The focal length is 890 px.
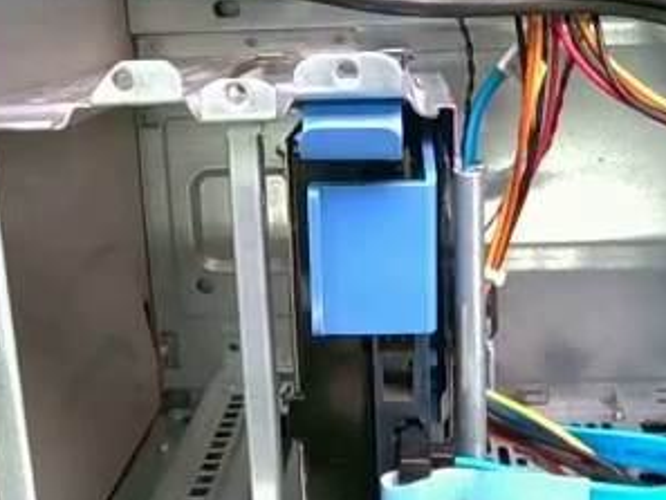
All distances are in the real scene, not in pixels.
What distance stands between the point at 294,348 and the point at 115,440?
121mm

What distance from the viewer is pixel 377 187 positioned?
0.15 meters

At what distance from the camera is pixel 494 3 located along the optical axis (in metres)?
0.20

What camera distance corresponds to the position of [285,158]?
0.490ft

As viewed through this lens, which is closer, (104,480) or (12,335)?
(12,335)

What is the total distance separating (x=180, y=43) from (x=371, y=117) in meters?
0.17

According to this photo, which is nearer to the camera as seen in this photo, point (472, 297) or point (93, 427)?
point (472, 297)

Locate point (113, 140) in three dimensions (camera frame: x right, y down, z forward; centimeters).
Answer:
(-6.8, -3.4, 27.8)

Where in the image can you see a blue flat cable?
(613,489)

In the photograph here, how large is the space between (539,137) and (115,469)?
15.1cm

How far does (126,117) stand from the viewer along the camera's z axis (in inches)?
11.44

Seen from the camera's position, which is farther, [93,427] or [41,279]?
[93,427]

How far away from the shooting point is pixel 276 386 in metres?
0.16

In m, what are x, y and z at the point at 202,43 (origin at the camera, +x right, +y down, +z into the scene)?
(-0.042, -0.067, 0.288)

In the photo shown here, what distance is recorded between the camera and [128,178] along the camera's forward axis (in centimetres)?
29.3

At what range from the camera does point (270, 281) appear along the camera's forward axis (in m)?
0.16

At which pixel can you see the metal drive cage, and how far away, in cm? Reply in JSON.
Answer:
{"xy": [220, 97], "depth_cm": 14.3}

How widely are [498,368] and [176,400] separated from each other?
0.12 m

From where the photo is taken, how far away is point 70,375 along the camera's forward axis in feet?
0.77
